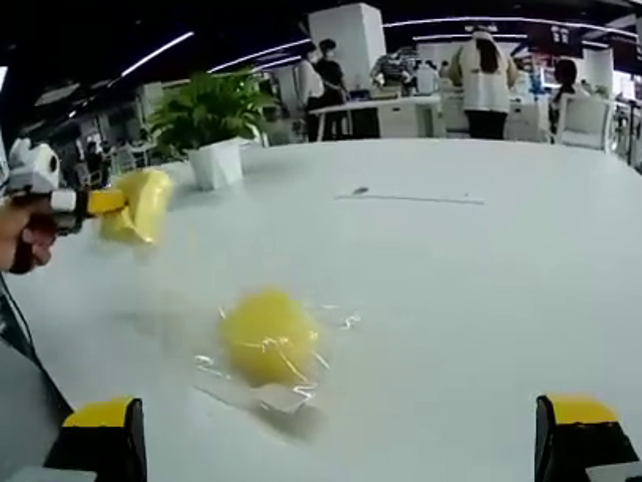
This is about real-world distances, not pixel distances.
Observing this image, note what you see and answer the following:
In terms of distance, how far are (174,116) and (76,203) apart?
54.4cm

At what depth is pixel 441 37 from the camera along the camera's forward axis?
5173mm

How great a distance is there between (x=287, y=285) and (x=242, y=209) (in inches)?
13.36

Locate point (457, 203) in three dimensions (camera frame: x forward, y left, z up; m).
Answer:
(0.526, -0.229, 0.066)

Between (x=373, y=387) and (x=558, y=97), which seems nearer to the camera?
(x=373, y=387)

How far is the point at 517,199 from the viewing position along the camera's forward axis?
0.50 m

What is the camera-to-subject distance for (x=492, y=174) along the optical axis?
2.095 feet

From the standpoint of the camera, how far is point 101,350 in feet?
1.08

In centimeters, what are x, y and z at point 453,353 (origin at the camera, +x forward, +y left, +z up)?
(24.8, -10.8, -9.2)

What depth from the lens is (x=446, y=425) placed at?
189 millimetres

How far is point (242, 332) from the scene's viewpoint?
0.27 m

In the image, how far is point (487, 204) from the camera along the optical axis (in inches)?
19.77

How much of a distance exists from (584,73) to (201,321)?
7469 millimetres

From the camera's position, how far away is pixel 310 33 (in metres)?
4.96

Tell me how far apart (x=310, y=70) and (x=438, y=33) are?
3443mm

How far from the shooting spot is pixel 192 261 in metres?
0.50

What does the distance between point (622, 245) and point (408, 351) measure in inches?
13.71

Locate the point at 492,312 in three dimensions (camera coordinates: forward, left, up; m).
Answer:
(0.279, -0.161, -0.066)

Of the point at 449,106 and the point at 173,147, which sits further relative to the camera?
the point at 449,106

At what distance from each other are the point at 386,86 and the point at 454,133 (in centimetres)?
129.3

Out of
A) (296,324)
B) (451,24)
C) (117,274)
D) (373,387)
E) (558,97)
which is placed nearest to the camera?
(373,387)

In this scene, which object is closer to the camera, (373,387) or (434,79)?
(373,387)

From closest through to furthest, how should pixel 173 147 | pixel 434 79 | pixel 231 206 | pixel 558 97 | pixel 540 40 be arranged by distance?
pixel 231 206 < pixel 173 147 < pixel 558 97 < pixel 540 40 < pixel 434 79
